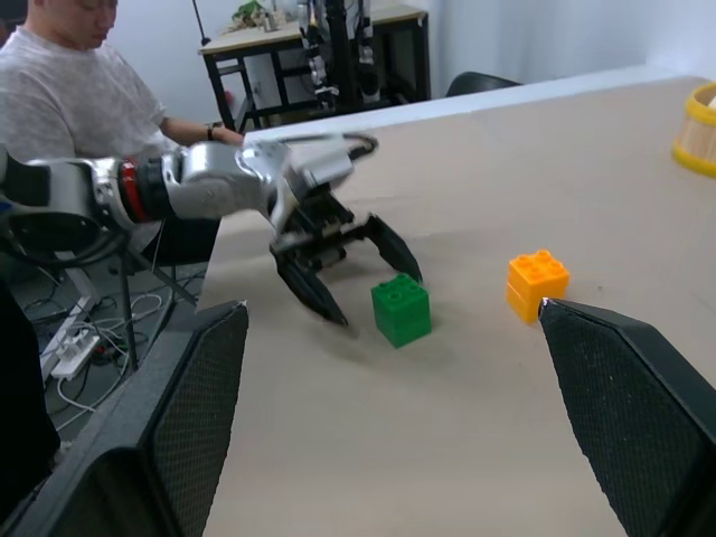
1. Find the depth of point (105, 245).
37.7 centimetres
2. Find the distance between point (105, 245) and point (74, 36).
74.6 centimetres
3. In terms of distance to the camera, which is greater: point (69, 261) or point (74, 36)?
point (74, 36)
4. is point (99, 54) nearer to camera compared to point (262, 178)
no
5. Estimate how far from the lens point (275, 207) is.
35.5 centimetres
